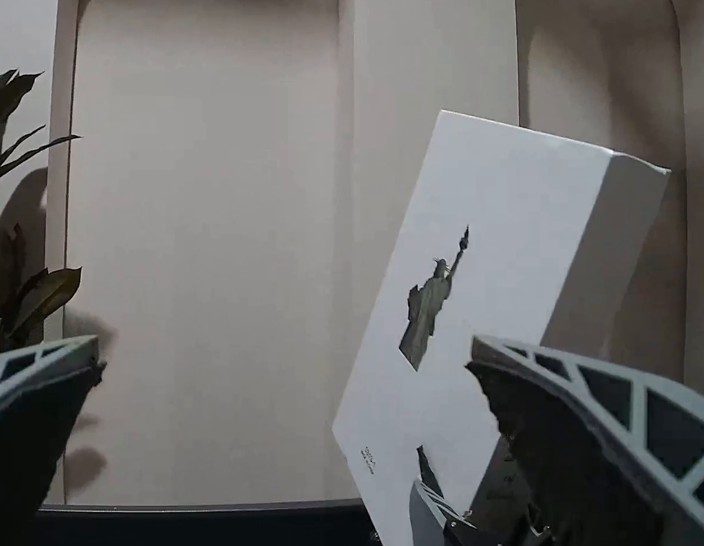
Input: Can you tell how far pixel (93, 184) is from the camera?
(A) 3.4 ft
(B) 5.0 ft
Output: (B)
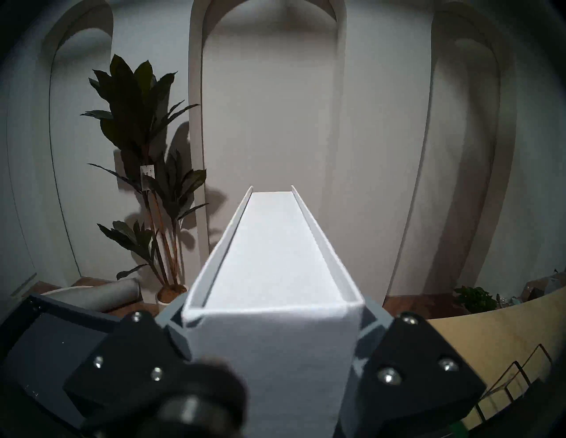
Input: Can you tell how far pixel (404, 190) is from the camera?
(A) 5.9 ft
(B) 4.0 ft
Output: (B)
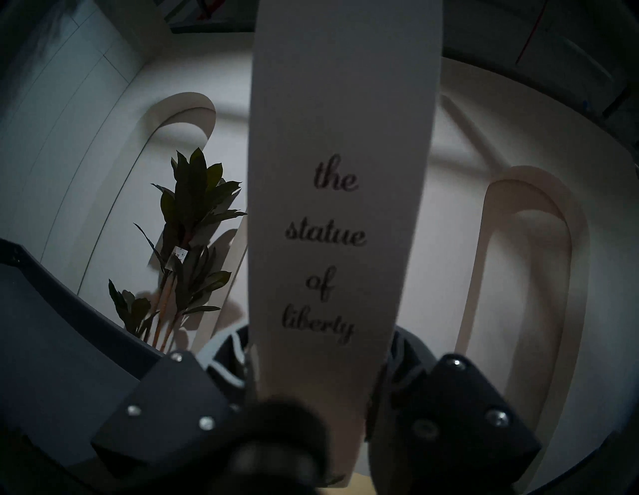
Input: Can you tell how far pixel (149, 65) is from the camera?
(A) 6.4 ft
(B) 1.4 ft
(C) 3.0 ft
Output: (A)
